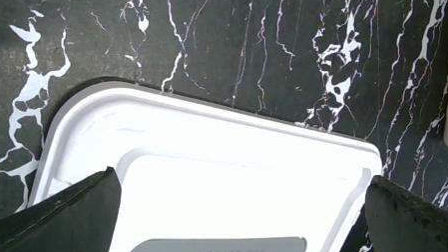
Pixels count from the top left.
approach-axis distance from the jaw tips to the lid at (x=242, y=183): 8 cm
